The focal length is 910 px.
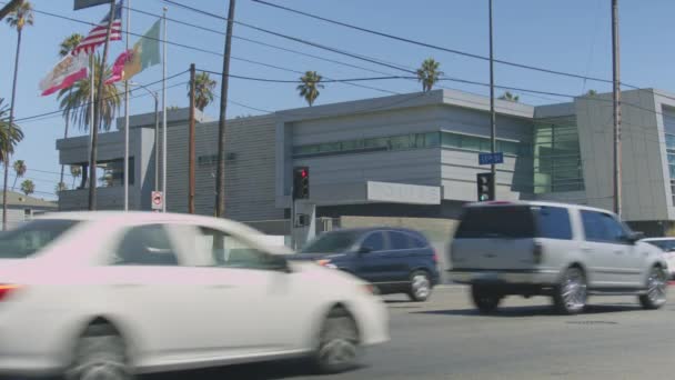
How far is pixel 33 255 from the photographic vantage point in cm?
713

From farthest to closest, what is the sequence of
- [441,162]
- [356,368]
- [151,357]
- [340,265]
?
[441,162], [340,265], [356,368], [151,357]

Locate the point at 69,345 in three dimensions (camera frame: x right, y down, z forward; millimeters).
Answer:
(-1988, 1148, 6766)

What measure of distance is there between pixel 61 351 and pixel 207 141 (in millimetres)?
51529

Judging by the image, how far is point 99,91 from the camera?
3262 centimetres

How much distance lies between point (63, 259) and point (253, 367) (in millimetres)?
3008

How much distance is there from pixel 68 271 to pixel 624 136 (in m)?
46.6

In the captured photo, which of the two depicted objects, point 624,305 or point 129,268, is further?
point 624,305

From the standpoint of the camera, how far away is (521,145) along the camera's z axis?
53312 mm

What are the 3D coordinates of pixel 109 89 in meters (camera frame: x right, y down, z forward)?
(-17.80, -7.84, 71.19)

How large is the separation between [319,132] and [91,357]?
4594 centimetres

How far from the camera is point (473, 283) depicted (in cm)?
1602

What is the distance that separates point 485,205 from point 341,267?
3.46 m

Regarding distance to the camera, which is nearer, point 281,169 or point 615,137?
point 615,137

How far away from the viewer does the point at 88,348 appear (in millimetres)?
6934

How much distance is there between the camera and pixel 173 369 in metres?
7.58

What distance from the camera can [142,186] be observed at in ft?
193

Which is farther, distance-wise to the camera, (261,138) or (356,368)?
(261,138)

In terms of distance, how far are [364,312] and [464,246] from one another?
701cm

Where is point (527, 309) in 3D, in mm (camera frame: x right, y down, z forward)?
(3684, 2309, 17656)

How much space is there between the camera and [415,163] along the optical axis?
48.9 metres

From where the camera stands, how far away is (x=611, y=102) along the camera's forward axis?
4953cm

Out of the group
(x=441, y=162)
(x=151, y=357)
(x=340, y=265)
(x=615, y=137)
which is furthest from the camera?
(x=441, y=162)
